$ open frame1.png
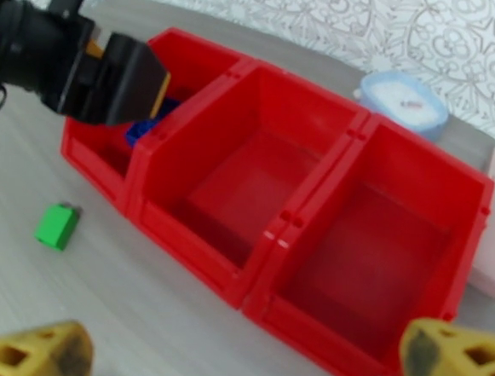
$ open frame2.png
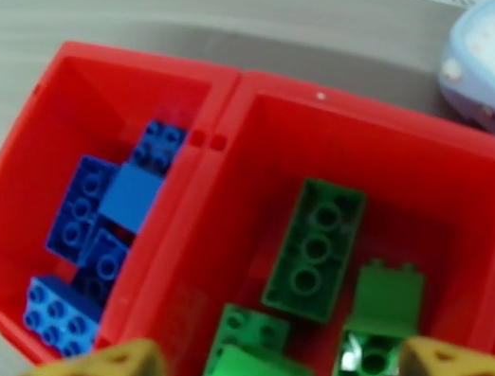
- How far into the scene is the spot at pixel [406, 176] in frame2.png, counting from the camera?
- around 16.0 cm
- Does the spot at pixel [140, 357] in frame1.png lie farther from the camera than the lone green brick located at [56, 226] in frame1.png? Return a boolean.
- false
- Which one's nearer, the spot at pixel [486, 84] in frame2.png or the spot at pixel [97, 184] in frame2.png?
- the spot at pixel [486, 84] in frame2.png
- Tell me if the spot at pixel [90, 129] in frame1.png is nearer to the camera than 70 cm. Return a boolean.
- true
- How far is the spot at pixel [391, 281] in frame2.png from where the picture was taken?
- around 17.2 cm
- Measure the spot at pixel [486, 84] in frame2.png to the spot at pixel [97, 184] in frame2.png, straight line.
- around 22.5 cm
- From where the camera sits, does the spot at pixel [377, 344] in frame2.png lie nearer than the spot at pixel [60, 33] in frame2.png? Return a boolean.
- true
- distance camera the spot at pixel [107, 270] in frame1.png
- around 28.8 cm
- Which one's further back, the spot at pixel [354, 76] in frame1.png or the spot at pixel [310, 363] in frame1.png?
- the spot at pixel [354, 76] in frame1.png
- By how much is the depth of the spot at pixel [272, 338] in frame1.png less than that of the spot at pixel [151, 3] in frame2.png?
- 5.7 cm
